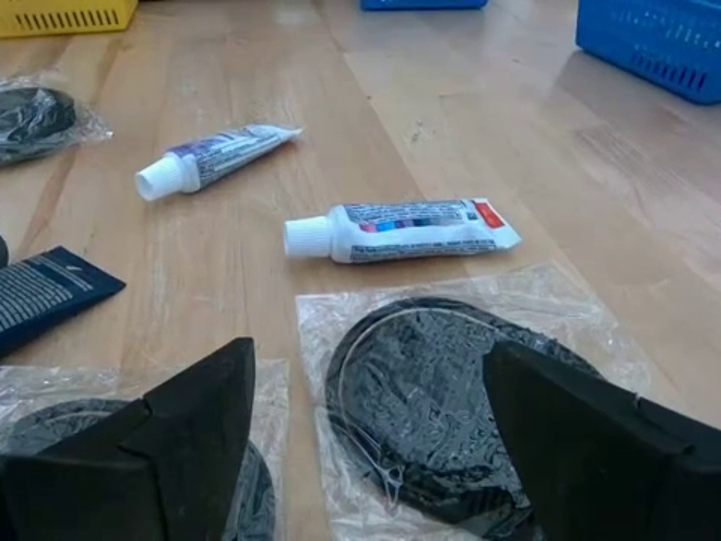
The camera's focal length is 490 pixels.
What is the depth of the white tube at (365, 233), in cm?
22.2
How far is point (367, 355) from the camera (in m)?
0.171
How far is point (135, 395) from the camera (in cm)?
16.7
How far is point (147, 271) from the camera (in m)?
0.214
